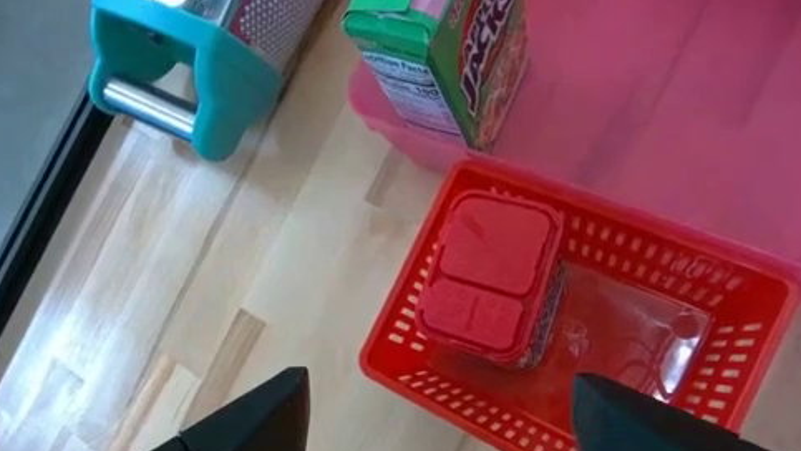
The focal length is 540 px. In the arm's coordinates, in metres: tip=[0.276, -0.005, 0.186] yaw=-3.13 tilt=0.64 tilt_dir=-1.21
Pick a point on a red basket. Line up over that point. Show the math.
Red basket: pixel (508, 407)
Where the gripper would land: (496, 417)
Gap right in the picture: about 0.004 m
Gap up in the picture: about 0.007 m
Picture right, in the arm's axes = (cos(yaw), sin(yaw)) = (cos(-3.13), sin(-3.13)) = (-1.000, -0.012)
Picture up, in the arm's axes = (-sin(yaw), cos(yaw)) = (0.012, -1.000)
Move = gap right * picture right + gap up * picture up = 0.004 * (-1.000, -0.012) + 0.007 * (0.012, -1.000) = (-0.004, -0.007) m
New position = tip + move = (0.276, -0.005) + (-0.004, -0.007) = (0.272, -0.012) m
Distance to move = sqrt((-0.004)^2 + (-0.007)^2) = 0.008 m
Lined up to begin with (within 0.02 m)? 0.008 < 0.02, so yes
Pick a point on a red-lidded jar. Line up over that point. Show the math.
Red-lidded jar: pixel (496, 276)
Where the gripper would land: (496, 417)
Gap right in the picture: about 0.007 m
Gap up in the picture: about 0.053 m
Picture right, in the arm's axes = (cos(yaw), sin(yaw)) = (cos(-3.13), sin(-3.13)) = (-1.000, -0.012)
Picture up, in the arm's axes = (-sin(yaw), cos(yaw)) = (0.012, -1.000)
Move = gap right * picture right + gap up * picture up = 0.007 * (-1.000, -0.012) + 0.053 * (0.012, -1.000) = (-0.006, -0.053) m
New position = tip + move = (0.276, -0.005) + (-0.006, -0.053) = (0.270, -0.058) m
Distance to move = sqrt((-0.006)^2 + (-0.053)^2) = 0.053 m
Lined up to begin with (within 0.02 m)? 0.053 >= 0.02, so no
